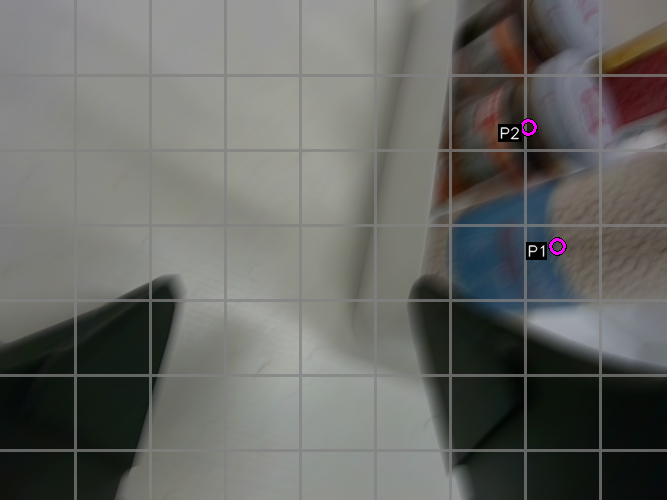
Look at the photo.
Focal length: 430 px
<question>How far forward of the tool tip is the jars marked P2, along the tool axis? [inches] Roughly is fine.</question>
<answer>It's 4 inches.</answer>
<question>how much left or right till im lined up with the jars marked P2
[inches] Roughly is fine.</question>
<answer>It comes to 5 inches right.</answer>
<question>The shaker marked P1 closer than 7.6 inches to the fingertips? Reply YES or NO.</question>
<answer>YES</answer>
